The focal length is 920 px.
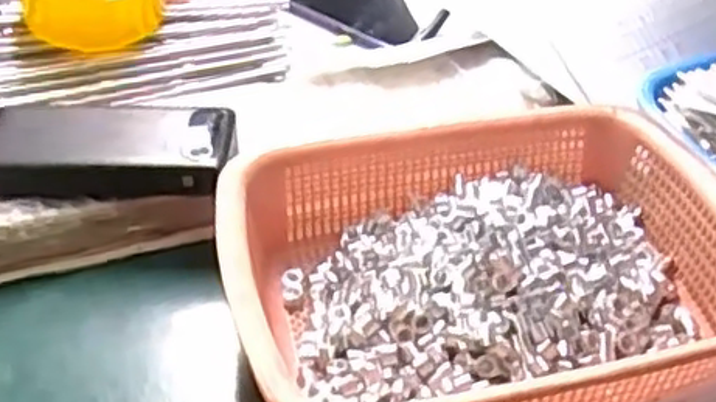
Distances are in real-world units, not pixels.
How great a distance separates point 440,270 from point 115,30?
12.34 inches

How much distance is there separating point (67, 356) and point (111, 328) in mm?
31

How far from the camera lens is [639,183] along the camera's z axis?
23.69 inches

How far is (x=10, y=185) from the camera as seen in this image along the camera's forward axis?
1.873ft

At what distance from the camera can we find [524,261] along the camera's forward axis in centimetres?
51.2

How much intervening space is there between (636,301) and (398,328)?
14.0 centimetres

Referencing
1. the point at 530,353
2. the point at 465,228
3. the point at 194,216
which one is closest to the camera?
the point at 530,353

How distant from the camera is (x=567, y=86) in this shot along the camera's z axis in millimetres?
701

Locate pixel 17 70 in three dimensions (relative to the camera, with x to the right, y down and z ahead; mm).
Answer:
(-242, -94, 672)

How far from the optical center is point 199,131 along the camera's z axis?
592mm

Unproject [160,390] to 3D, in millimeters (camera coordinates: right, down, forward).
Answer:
(-106, 102, 513)

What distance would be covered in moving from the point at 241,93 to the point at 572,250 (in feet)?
0.90

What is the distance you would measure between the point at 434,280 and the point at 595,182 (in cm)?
16.2

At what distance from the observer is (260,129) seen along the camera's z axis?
2.210ft

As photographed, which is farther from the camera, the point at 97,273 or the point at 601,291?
the point at 97,273

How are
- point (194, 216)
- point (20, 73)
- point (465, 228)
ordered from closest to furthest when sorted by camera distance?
point (465, 228) → point (194, 216) → point (20, 73)

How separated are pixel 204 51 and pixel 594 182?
30.5cm

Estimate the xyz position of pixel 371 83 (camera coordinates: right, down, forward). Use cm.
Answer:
(1.1, -8.8, 68.2)

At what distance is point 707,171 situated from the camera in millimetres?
555

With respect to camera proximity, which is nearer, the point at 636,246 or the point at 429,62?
the point at 636,246

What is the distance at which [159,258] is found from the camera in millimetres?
599

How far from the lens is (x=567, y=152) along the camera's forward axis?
1.996ft

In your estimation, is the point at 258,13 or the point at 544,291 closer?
the point at 544,291
